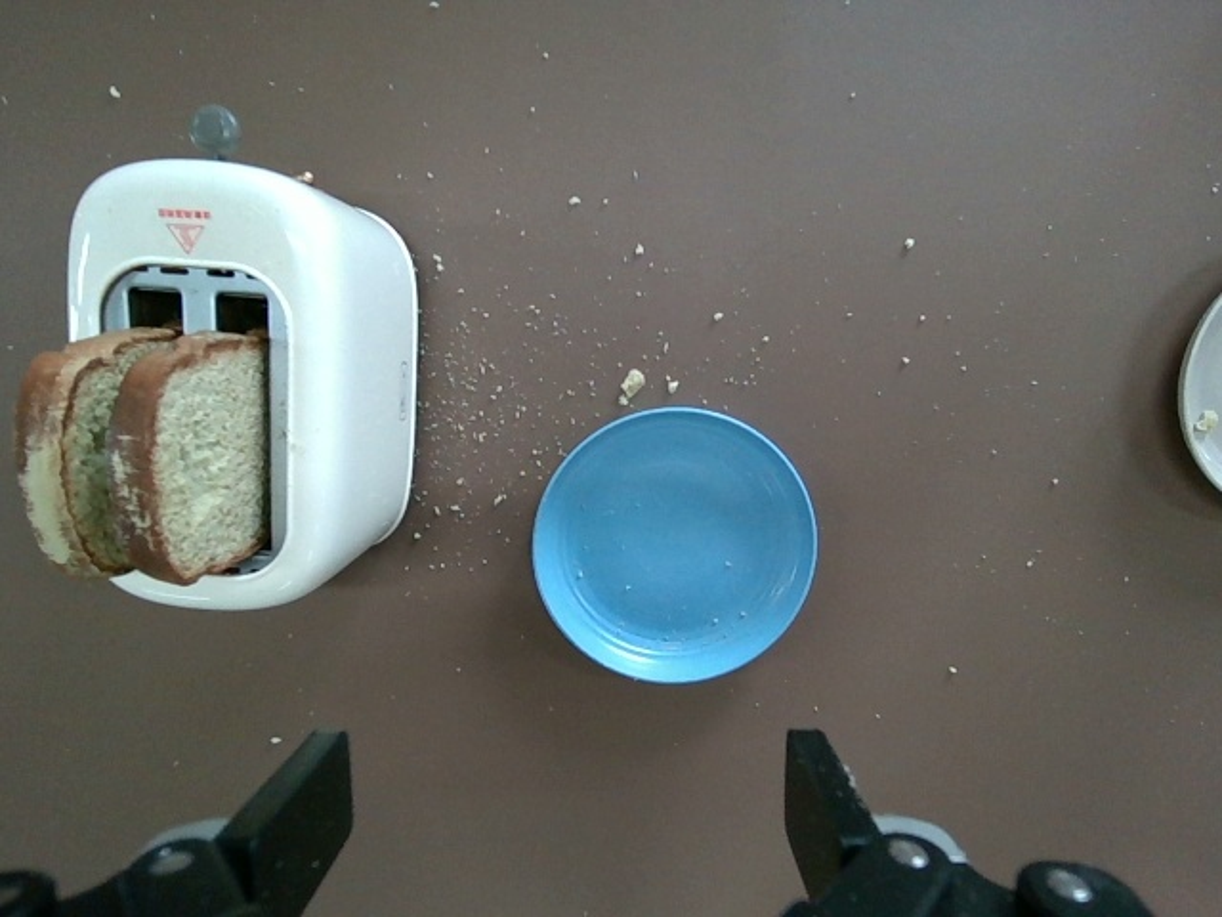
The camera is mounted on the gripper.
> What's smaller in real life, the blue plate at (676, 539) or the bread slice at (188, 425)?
The bread slice
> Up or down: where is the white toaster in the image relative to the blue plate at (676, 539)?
Up
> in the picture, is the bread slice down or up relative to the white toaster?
Down
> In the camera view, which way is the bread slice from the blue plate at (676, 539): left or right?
Left
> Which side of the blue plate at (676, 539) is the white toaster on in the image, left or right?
Left
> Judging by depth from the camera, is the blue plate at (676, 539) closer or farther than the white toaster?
Farther
